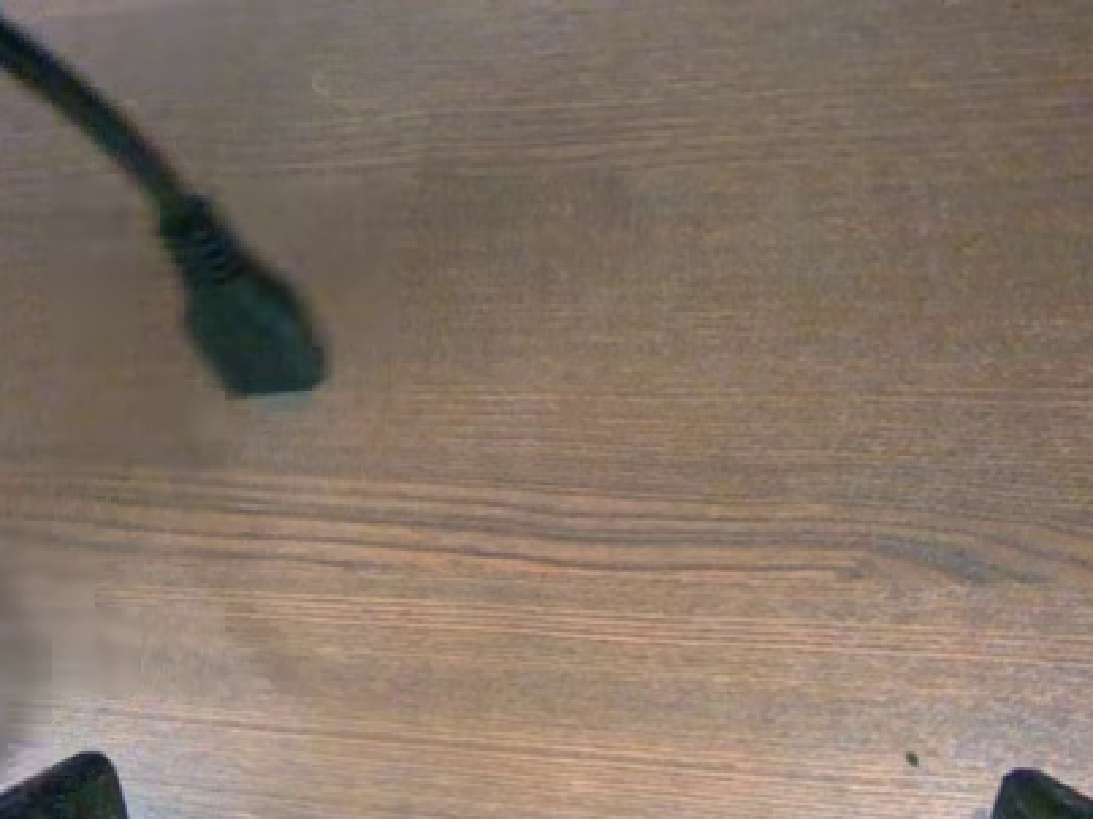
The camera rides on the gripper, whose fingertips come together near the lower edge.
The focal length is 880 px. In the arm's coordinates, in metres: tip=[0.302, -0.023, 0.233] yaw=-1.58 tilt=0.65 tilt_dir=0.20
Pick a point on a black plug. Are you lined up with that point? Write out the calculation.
Black plug: pixel (248, 332)
Going straight down, the gripper lands at: (673, 712)
Offset right in the picture ≈ -0.185 m
Offset up in the picture ≈ 0.162 m
Picture right, in the arm's axes = (cos(yaw), sin(yaw)) = (cos(-1.58), sin(-1.58)) = (-0.009, -1.000)
Picture up, in the arm's axes = (-sin(yaw), cos(yaw)) = (1.000, -0.009)
Move = offset right × picture right + offset up × picture up = -0.185 × (-0.009, -1.000) + 0.162 × (1.000, -0.009) = (0.164, 0.184) m
New position = tip + move = (0.302, -0.023) + (0.164, 0.184) = (0.466, 0.161) m
Distance to move = √(0.164² + 0.184²) = 0.246 m
Lined up (within 0.02 m)? 0.246 ≥ 0.02, so no
